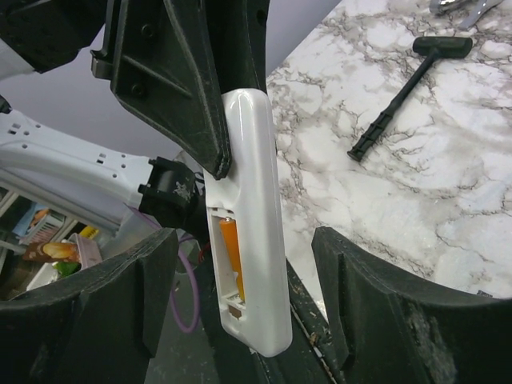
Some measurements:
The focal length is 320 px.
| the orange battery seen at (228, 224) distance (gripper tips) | 10 millimetres |
